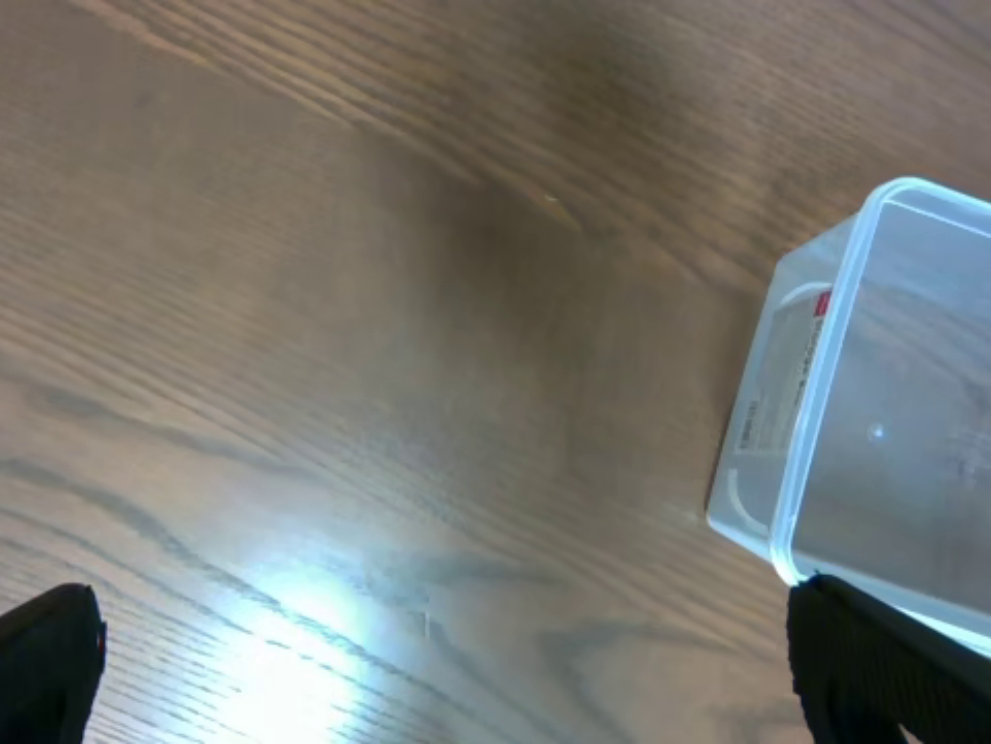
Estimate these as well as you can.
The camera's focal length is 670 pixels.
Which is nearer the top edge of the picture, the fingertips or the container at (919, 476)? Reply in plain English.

The container at (919, 476) is closer to the top edge than the fingertips.

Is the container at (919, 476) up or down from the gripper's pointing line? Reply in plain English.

In the end effector's frame, the vertical direction toward the container at (919, 476) is down.

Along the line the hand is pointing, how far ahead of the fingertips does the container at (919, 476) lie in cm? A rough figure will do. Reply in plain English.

The fingertips would come level with the container after a forward move of 25 centimetres.

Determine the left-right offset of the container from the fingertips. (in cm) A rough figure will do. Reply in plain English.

The left/right displacement of the container relative to the tool tip is 26 centimetres to the right.

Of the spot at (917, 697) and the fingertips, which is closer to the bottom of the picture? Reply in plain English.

The spot at (917, 697) is closer to the bottom edge than the fingertips.

